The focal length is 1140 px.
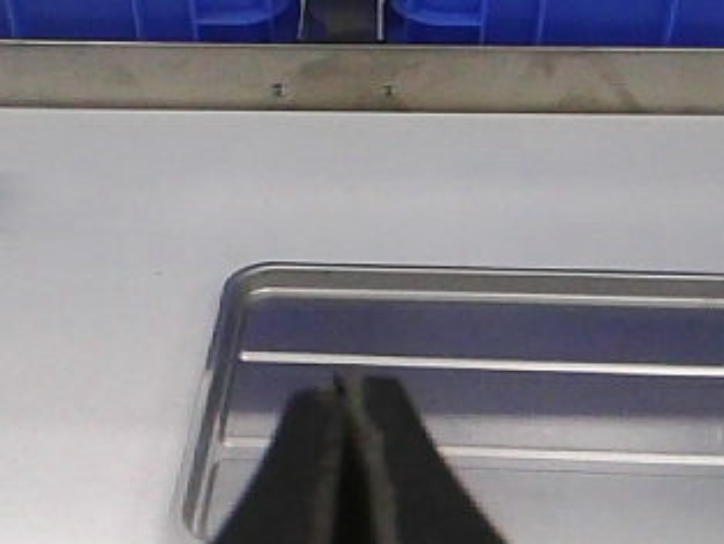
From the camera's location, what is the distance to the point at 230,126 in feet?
1.86

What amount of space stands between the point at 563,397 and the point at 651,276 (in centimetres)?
7.7

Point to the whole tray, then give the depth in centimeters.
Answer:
(588, 429), 38.1 centimeters

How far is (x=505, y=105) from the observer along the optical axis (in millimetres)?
577

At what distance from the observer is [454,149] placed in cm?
54.7

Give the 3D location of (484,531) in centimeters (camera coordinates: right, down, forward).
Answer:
(0.9, 1.9, 8.7)

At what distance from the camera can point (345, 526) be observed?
9.2 centimetres

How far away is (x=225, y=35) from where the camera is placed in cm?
57.0

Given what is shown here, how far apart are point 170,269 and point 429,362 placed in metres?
0.12

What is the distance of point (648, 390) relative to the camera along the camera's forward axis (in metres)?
0.40

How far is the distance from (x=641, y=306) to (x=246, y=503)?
1.203 ft

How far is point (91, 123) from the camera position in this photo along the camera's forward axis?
568 mm

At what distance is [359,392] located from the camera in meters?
0.11

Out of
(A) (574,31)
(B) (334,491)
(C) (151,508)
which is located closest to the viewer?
(B) (334,491)

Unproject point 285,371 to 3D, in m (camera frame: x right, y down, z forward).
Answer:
(-0.027, 0.035, 0.404)

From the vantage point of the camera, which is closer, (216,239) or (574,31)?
(216,239)

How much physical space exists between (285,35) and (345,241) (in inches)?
5.95

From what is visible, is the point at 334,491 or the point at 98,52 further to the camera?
the point at 98,52
